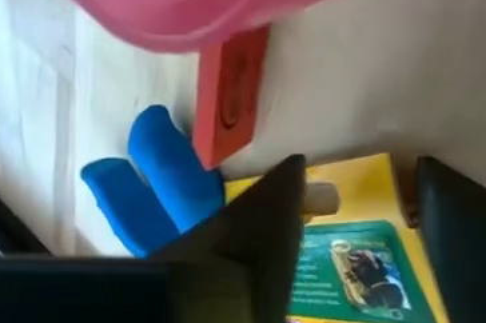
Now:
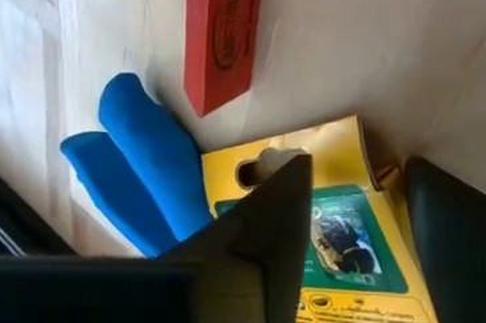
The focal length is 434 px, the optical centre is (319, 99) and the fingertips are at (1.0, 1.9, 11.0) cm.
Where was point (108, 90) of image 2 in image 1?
[138, 121]
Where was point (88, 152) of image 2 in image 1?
[108, 178]
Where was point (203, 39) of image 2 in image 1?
[213, 101]
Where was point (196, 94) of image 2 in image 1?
[205, 146]
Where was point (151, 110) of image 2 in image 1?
[177, 140]
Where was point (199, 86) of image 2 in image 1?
[208, 139]
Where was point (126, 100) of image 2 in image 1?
[154, 130]
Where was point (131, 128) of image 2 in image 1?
[157, 156]
